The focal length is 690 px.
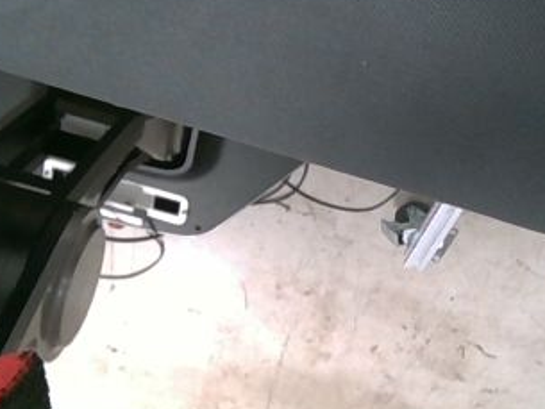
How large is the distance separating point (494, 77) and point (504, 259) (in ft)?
4.161

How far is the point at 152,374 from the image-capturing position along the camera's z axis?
1.834 m

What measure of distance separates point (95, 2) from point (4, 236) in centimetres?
34.3

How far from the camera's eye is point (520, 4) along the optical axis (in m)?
0.173

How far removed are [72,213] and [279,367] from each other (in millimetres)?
1288

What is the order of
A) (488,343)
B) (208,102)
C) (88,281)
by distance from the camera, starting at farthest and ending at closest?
1. (488,343)
2. (88,281)
3. (208,102)

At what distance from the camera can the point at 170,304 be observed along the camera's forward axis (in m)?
1.643

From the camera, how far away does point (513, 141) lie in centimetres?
20.0

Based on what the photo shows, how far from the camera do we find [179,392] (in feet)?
6.142

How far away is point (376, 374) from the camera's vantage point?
1683 millimetres

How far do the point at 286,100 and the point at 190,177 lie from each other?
764 mm

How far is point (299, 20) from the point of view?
187mm

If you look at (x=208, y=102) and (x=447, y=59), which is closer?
(x=447, y=59)

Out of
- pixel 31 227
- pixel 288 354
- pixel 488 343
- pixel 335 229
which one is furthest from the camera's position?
pixel 288 354

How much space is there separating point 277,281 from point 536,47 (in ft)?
4.479

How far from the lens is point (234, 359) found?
5.703 ft

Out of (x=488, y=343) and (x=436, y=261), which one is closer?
(x=436, y=261)

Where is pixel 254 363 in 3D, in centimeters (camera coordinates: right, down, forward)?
(-4.3, 39.9, 173.6)

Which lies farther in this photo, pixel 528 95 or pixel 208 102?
pixel 208 102

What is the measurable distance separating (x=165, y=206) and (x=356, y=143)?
32.60 inches

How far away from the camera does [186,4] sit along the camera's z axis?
0.190 meters

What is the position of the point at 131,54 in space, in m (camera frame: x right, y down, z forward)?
(-0.040, -0.043, 0.203)

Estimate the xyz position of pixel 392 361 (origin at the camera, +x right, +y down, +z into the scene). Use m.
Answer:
(0.289, 0.379, 1.642)
